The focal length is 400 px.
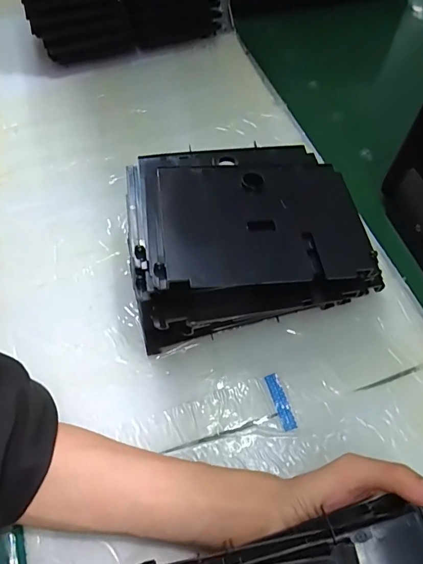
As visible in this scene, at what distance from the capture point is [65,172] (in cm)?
49.6

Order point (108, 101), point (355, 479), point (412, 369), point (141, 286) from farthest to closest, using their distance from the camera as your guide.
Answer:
1. point (108, 101)
2. point (412, 369)
3. point (141, 286)
4. point (355, 479)

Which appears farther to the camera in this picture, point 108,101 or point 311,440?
point 108,101

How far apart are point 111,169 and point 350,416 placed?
380 millimetres

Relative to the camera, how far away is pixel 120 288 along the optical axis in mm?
411

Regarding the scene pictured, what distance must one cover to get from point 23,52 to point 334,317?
59.1 centimetres

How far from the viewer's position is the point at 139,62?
607mm

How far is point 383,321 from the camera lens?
1.257ft

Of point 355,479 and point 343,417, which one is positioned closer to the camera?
point 355,479

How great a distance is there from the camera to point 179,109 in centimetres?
57.1

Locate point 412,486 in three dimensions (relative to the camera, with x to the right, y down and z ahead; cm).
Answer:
(12.0, 12.2, 23.8)

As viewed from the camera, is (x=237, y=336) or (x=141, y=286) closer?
(x=141, y=286)

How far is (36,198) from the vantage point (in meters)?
0.485

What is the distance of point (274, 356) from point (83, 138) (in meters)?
0.369

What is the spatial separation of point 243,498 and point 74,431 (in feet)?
0.449

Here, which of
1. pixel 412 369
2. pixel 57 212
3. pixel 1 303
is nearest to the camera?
pixel 412 369

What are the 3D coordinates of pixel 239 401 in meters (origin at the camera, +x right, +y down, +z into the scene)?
(0.025, 0.106, 0.351)

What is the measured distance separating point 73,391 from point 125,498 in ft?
0.390

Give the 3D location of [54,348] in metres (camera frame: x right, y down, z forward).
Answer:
(-0.151, 0.064, 0.383)

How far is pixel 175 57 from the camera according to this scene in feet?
2.032

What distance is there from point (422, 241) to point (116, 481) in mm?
369

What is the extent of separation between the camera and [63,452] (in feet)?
0.959

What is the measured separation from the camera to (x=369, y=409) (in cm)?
34.4
